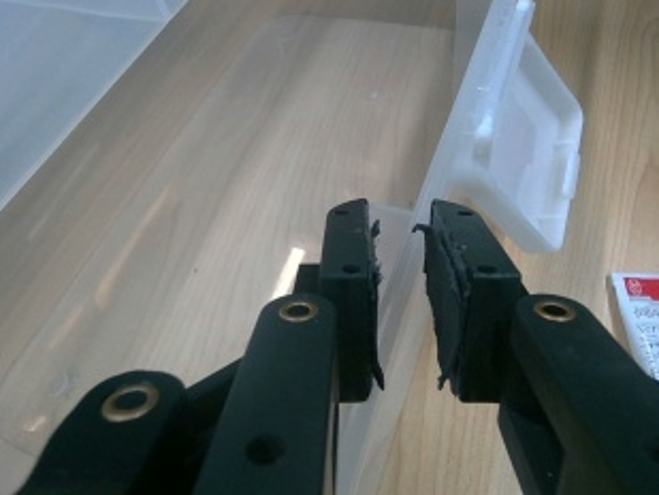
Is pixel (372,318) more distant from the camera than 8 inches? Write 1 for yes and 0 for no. 0
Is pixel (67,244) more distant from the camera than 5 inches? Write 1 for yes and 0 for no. 1
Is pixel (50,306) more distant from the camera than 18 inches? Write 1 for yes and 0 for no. 0
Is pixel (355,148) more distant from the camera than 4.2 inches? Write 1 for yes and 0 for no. 1
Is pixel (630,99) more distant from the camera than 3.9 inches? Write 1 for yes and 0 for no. 1
